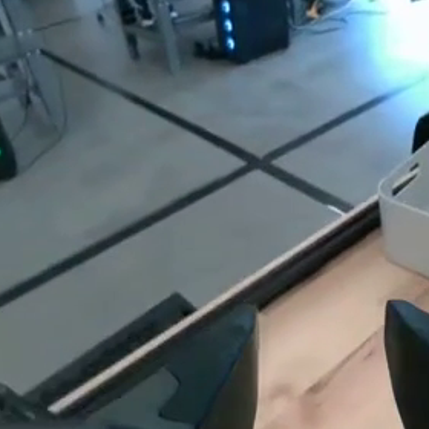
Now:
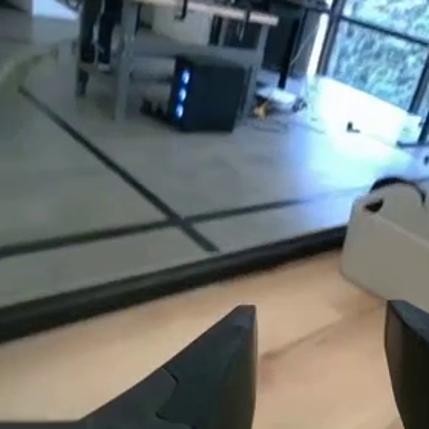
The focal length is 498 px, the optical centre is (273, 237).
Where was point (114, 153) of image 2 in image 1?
[181, 110]
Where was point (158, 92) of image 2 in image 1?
[205, 30]
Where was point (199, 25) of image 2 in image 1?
out of view
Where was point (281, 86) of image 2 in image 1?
out of view
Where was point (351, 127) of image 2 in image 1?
out of view
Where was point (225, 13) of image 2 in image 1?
out of view
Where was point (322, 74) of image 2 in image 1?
out of view
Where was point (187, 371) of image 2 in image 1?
on the gripper
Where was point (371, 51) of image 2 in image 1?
out of view
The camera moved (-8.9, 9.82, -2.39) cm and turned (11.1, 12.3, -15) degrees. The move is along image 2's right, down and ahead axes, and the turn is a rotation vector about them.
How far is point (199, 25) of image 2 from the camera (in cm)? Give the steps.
In image 1: out of view, so can't triangulate
Estimated depth ≈ 372.6 cm
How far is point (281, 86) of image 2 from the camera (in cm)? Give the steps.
In image 1: out of view, so can't triangulate
Estimated depth ≈ 482.0 cm
